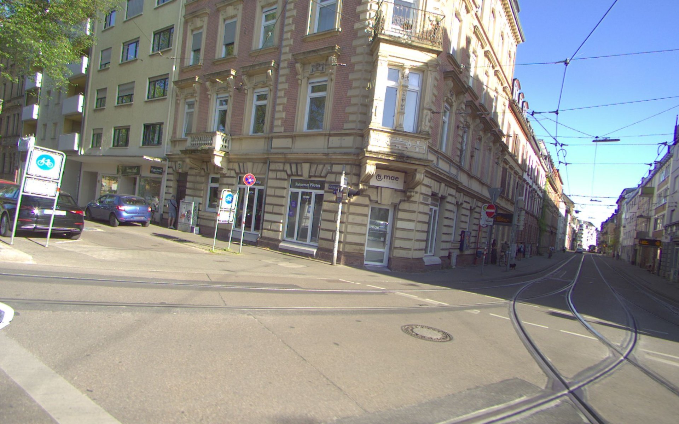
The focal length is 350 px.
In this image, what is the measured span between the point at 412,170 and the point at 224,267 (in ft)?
23.9

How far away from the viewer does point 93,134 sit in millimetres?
25524

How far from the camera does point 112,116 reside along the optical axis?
23812 mm

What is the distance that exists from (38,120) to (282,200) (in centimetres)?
3072

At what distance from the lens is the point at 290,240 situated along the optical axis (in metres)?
14.4

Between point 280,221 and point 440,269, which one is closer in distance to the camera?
point 280,221

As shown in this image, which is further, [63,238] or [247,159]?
[247,159]

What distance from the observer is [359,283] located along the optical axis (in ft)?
30.5

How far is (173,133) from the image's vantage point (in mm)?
19597

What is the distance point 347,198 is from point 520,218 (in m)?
12.4

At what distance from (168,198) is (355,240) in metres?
12.2

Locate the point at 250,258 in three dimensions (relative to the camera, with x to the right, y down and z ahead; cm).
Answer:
(-310, 122, 1192)

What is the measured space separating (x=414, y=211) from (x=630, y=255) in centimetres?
6830

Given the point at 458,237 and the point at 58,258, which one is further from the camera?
the point at 458,237

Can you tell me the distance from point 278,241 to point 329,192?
3.16 m

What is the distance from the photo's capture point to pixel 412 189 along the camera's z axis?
13.0 m

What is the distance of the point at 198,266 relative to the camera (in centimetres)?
861

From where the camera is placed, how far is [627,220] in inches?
2966

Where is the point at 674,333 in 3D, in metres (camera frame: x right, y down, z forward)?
(7.69, 2.48, 8.04)

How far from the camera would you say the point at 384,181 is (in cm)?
1301

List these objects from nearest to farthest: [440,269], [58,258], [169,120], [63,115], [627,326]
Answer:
[58,258] < [627,326] < [440,269] < [169,120] < [63,115]

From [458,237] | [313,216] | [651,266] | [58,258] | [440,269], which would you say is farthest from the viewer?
[651,266]

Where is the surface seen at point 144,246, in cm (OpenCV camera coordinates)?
(-651, 79, 1154)
